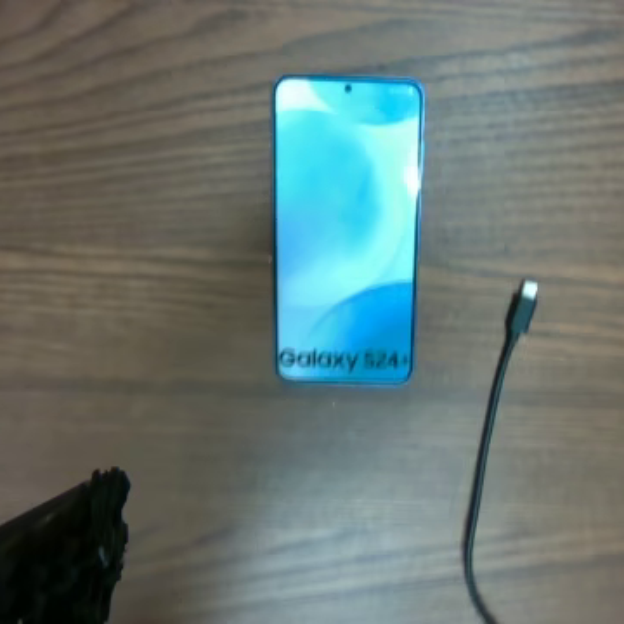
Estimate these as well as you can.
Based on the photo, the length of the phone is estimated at 15.6 cm.
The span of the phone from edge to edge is 7.4 cm.
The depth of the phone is 27.8 cm.
